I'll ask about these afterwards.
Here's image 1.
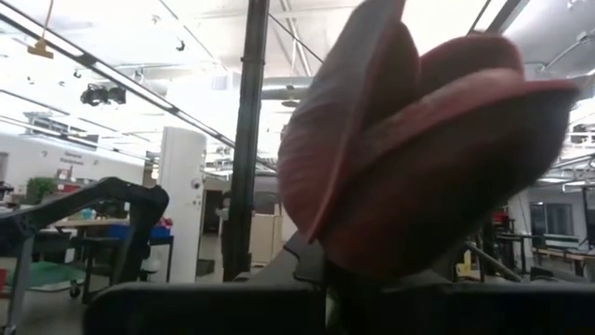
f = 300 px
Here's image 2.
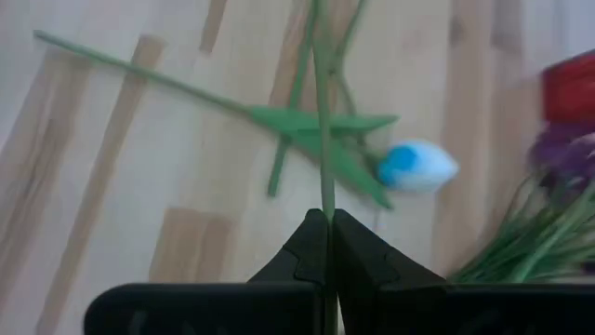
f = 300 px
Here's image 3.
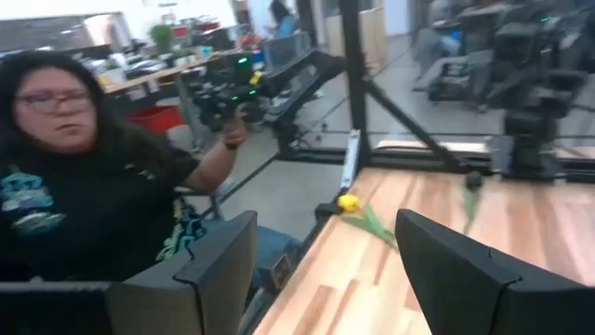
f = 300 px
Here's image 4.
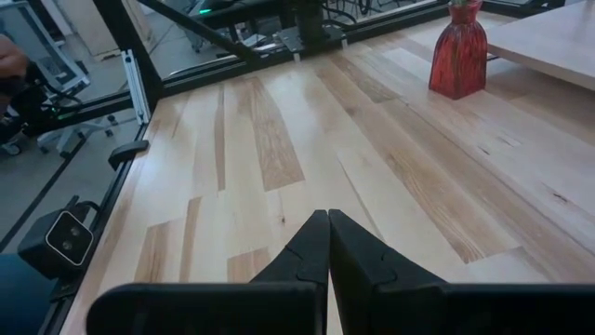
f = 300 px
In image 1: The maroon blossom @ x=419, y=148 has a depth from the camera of 0.2 feet.
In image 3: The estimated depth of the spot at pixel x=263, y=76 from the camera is 2.6 feet.
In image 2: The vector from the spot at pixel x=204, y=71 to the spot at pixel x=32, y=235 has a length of 0.4 feet.
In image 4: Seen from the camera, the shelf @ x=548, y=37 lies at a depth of 1.2 feet.
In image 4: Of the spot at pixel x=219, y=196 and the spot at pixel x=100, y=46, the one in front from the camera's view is the spot at pixel x=219, y=196.
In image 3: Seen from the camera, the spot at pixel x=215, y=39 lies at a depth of 12.5 feet.
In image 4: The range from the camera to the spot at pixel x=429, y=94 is 1.4 feet.
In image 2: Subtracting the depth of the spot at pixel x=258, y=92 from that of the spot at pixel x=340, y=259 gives -0.4 feet.
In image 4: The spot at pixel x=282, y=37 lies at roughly 2.3 feet from the camera.
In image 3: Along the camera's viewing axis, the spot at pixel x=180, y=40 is 11.9 feet out.
